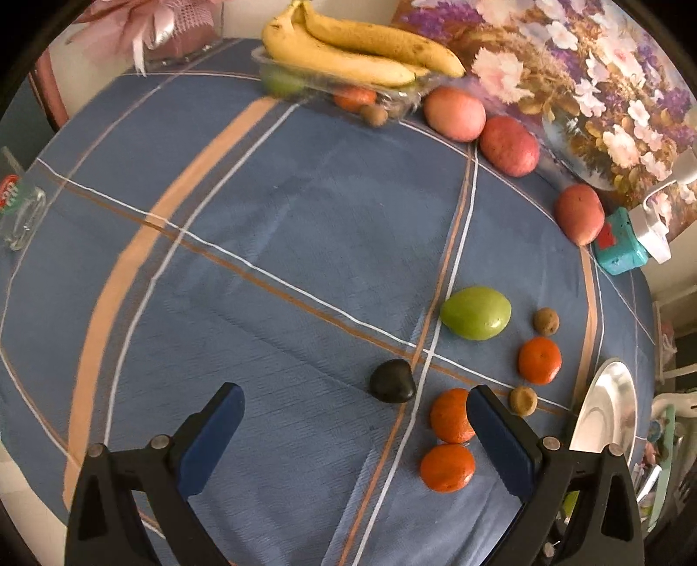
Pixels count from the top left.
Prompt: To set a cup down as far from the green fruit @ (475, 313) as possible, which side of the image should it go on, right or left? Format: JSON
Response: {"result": "left"}

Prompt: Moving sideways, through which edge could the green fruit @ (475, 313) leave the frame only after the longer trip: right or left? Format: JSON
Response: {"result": "left"}

